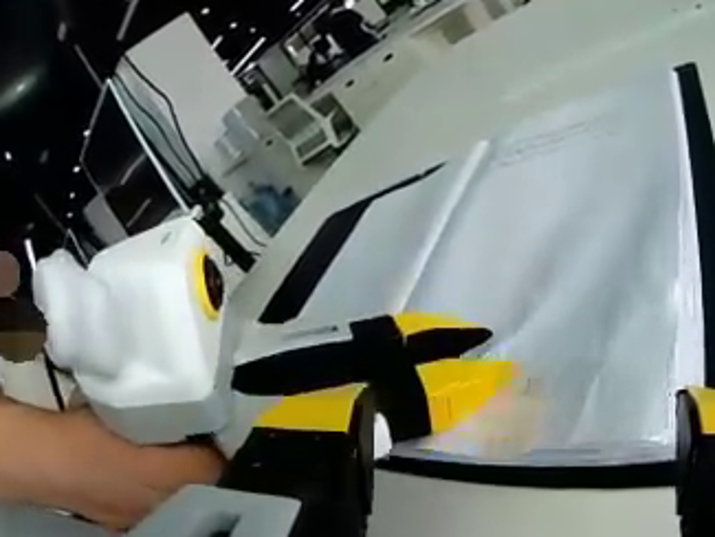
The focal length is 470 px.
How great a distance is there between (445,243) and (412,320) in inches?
4.37

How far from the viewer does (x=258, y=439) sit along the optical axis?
0.094 m

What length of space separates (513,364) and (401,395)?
53mm

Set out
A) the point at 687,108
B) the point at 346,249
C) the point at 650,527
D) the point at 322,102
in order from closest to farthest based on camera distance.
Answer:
1. the point at 650,527
2. the point at 687,108
3. the point at 346,249
4. the point at 322,102

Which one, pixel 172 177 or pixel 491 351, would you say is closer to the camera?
pixel 491 351

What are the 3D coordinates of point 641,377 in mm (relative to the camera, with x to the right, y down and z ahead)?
(98, 43, 142)

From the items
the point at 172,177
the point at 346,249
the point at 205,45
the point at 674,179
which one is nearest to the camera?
the point at 674,179

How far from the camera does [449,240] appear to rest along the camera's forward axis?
0.325 metres

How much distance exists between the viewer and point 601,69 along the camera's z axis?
37.9 centimetres

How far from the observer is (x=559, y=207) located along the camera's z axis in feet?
0.843

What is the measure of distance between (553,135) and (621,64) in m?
0.131

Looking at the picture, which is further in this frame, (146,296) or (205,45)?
(205,45)

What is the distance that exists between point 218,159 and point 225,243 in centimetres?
372.7

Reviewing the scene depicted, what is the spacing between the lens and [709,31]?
0.278m

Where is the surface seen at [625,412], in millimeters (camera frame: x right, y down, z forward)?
(88, 54, 137)

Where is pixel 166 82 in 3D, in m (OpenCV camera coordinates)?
(-2.035, -1.678, 4.122)

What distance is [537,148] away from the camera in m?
0.327

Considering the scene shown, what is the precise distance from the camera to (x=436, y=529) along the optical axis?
0.182 metres

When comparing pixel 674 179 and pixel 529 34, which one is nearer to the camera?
pixel 674 179

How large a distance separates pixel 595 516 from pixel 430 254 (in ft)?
0.740

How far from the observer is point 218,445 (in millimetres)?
177

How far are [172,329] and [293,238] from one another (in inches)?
21.92

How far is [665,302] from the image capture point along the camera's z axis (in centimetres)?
15.4
